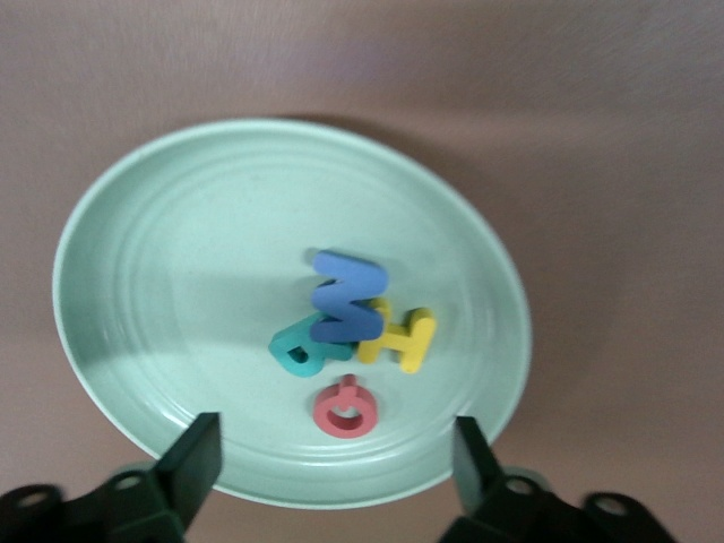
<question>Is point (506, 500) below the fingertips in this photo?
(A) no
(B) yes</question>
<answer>B</answer>
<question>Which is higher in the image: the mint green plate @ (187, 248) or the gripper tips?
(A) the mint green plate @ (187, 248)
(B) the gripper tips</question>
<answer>A</answer>
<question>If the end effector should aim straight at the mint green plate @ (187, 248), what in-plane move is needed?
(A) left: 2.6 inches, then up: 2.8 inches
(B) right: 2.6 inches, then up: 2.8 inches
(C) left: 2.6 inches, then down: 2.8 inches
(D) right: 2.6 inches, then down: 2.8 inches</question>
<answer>A</answer>
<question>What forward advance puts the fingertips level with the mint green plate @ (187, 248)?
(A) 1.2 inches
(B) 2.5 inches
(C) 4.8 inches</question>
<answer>A</answer>
